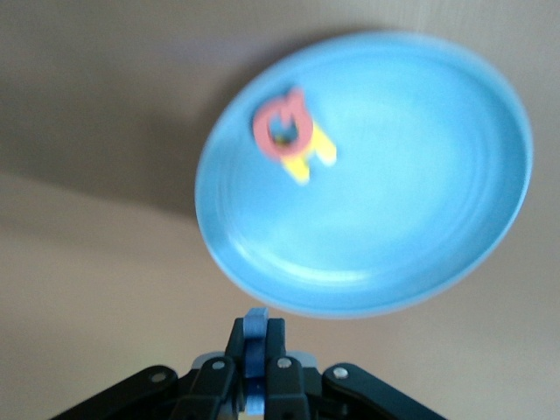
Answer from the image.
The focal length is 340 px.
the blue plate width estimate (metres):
0.189
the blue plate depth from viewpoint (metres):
0.242
